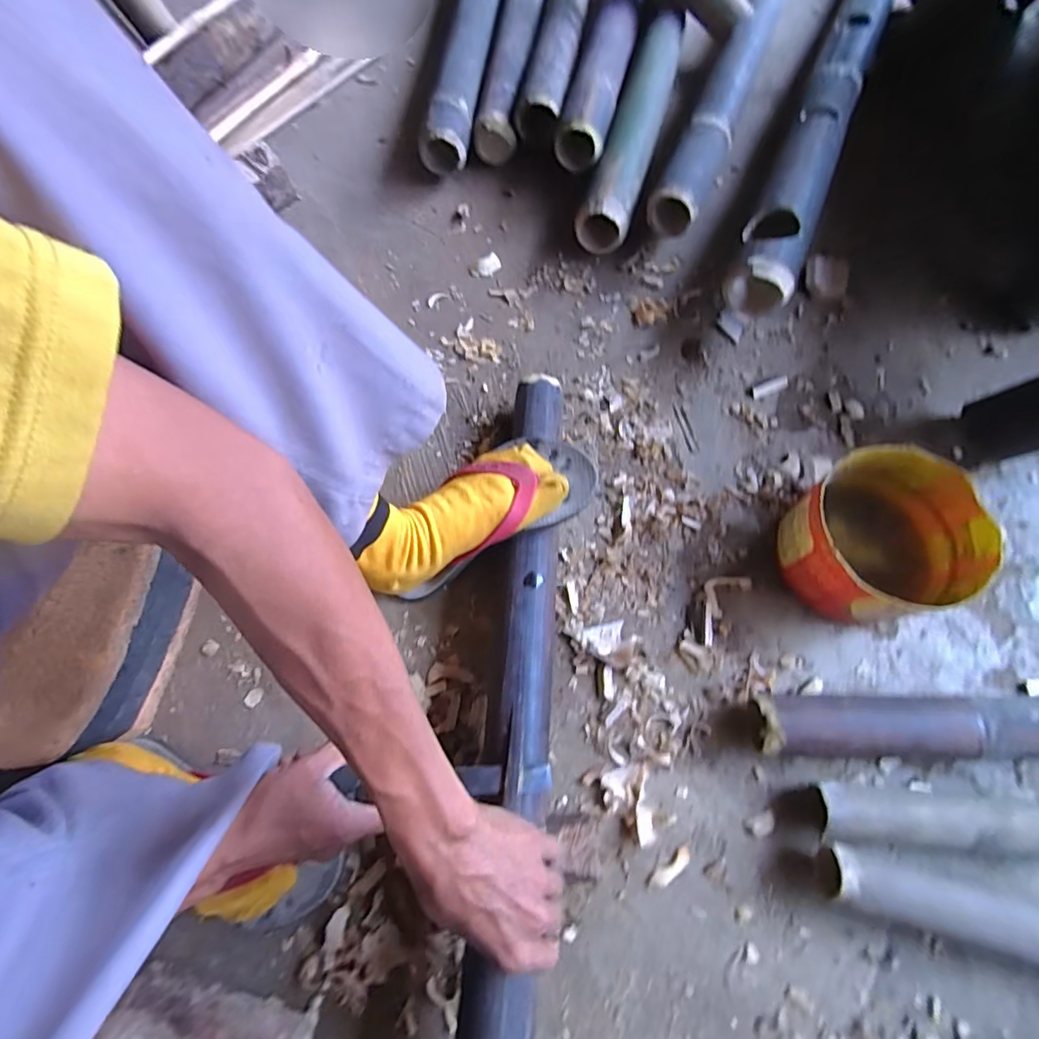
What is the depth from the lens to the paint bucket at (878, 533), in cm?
50.0
